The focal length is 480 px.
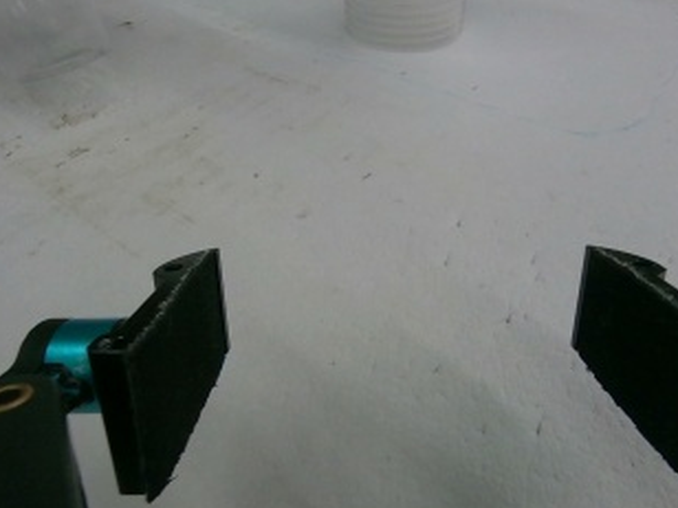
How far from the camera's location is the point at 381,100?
0.754 ft

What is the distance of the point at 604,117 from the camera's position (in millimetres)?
211

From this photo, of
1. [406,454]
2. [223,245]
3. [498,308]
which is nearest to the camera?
[406,454]

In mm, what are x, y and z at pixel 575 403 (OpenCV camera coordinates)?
(61, 39, 122)

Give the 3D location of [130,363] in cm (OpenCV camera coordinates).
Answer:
(-2.7, 1.4, 6.3)

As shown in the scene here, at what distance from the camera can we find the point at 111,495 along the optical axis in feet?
0.361

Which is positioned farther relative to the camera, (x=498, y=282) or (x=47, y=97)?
(x=47, y=97)

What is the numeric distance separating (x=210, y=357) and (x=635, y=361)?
7.6 cm

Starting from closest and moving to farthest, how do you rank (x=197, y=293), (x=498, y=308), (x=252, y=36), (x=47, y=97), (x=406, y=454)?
(x=197, y=293) < (x=406, y=454) < (x=498, y=308) < (x=47, y=97) < (x=252, y=36)

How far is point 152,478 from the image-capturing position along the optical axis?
68mm

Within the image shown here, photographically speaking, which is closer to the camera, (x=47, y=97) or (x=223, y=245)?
(x=223, y=245)

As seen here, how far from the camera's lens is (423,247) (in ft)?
0.532

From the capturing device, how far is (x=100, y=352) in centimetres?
6.3

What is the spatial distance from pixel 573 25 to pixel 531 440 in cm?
26.2

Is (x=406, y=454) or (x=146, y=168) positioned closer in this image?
(x=406, y=454)

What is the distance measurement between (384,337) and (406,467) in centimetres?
3.7

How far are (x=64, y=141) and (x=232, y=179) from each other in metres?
0.087

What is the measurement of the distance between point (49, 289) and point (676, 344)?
0.169 metres

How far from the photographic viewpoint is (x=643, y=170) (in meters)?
0.185

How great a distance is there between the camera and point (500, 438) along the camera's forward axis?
4.60 inches

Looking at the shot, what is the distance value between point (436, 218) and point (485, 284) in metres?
0.033

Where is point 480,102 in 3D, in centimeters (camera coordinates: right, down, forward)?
(6.7, -7.2, 22.5)

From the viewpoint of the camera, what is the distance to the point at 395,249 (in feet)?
0.531
